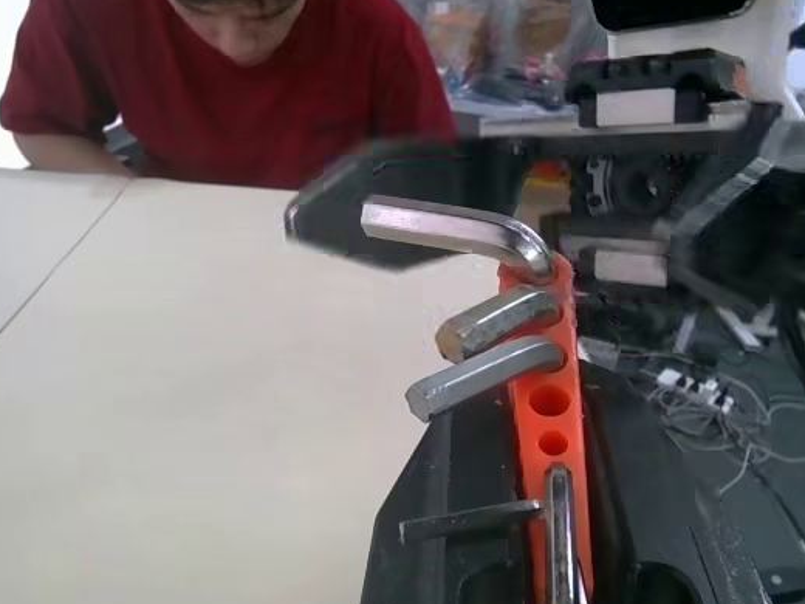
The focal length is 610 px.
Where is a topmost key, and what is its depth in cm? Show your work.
Position in the image: (449, 229)
Opposite edges: (362, 206), (555, 257)
Size in pixels = √((555 - 362)² + (257 - 206)²) = 200 px
Physical size ≈ 2.8 cm
Depth = focal length · physical size / size in pixels = 610 · 2.8 / 200 = 8.5 cm
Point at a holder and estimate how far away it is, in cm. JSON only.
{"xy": [545, 420], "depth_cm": 7.0}
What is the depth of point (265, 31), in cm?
69.7
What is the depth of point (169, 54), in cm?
74.1
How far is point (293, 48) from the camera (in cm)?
76.4
